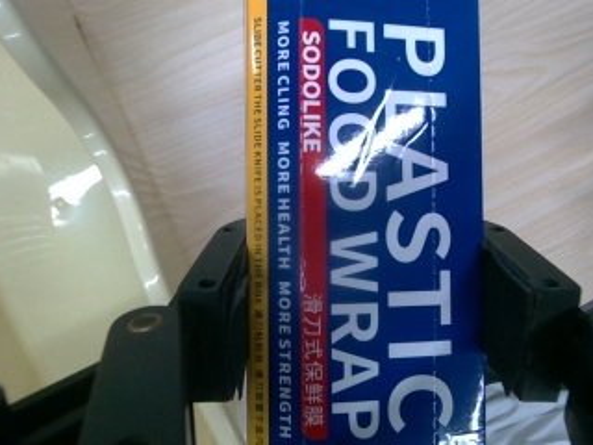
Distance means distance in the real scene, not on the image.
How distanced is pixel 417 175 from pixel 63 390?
0.256 feet

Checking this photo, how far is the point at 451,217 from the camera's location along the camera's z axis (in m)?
0.089

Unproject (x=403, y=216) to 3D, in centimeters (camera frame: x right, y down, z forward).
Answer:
(2.4, -0.1, 8.9)

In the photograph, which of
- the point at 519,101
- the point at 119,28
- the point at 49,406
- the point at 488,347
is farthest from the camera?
the point at 519,101

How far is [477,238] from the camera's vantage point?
0.292 feet

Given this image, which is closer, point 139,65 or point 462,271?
point 462,271

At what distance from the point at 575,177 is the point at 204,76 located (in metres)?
0.364

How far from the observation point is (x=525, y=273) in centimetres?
7.4

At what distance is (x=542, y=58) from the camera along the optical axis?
0.367 m

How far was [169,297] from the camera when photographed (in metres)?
0.186

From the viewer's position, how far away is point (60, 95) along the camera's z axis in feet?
0.539

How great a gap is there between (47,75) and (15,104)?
19.7 cm

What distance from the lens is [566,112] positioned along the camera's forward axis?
37.6cm

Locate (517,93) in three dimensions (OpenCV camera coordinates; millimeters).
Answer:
(209, -122, 366)

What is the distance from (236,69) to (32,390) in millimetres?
290

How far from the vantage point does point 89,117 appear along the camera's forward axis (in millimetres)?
178

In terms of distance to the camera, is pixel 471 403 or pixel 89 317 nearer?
pixel 471 403

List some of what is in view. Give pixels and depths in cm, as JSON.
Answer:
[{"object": "cream tray", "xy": [10, 214], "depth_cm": 31.6}]
